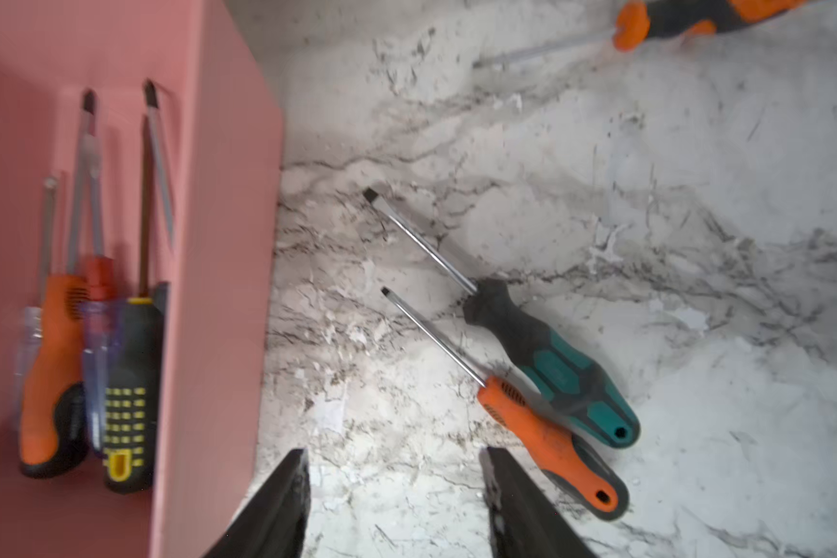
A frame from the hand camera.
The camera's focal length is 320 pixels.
Q1. If a hook dragged the teal-and-black screwdriver at <549, 360> horizontally until it lined up with the picture's centre, would it move right or left?
A1. left

Q2. Cutting the print down the middle and keeping only the right piece, would you still have most of the orange-and-black screwdriver at <549, 442>?
A2. yes

